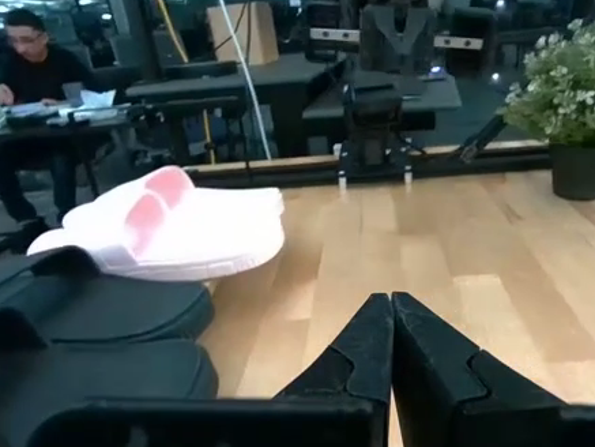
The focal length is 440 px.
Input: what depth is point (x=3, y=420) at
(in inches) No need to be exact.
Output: 10 inches
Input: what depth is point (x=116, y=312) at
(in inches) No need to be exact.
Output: 14 inches
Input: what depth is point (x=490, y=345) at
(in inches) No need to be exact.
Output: 14 inches
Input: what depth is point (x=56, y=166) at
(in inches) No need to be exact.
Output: 101 inches
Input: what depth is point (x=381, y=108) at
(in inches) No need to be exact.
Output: 26 inches
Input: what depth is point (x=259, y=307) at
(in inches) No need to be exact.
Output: 18 inches
